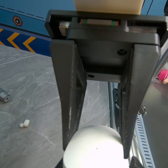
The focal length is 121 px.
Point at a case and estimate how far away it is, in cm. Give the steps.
Pixel: (93, 162)
Endpoints: (62, 165), (123, 165)
Size in the image = 123 - 62 = 61 px
Actual size ≈ 3.7 cm
Depth = focal length * actual size / size in the image = 121 * 3.7 / 61 = 7.3 cm
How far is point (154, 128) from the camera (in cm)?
49.4
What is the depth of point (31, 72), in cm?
53.0
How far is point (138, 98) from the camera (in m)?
0.087
